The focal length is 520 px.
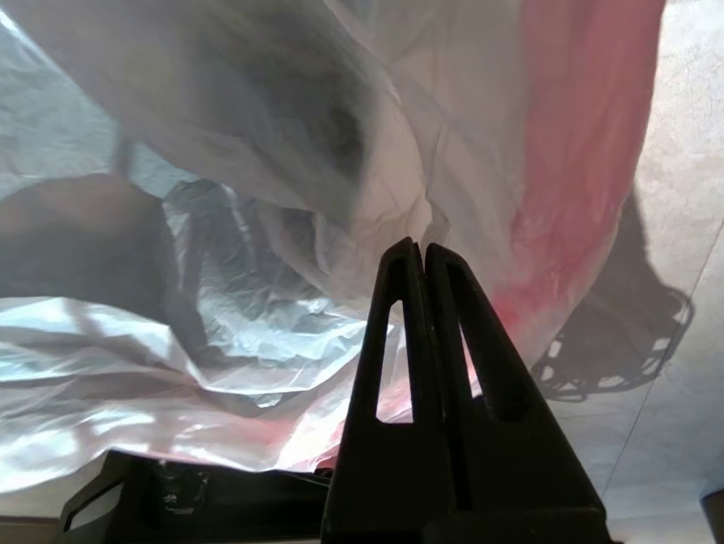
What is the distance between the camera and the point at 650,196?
45.9cm

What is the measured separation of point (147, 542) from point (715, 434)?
832mm

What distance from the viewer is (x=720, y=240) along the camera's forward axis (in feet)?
1.639

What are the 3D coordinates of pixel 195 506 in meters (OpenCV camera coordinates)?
(-0.124, 0.175, 0.393)

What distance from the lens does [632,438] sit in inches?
31.60

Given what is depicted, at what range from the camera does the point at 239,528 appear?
1.238 feet

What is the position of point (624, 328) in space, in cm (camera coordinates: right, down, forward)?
(31.0, 6.7, 60.2)

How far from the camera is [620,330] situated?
60.5 cm

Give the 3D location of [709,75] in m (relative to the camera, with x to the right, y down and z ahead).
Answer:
(0.256, -0.144, 0.375)

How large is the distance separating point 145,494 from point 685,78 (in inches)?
20.12

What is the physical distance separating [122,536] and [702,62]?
21.45 inches

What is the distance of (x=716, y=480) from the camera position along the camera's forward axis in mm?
928

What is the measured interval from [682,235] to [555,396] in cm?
30.4

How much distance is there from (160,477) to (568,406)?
21.91 inches

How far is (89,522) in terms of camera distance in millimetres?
434

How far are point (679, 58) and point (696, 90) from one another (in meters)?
0.035

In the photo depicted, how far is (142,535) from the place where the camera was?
1.258 feet

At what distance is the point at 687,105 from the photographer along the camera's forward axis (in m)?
0.392
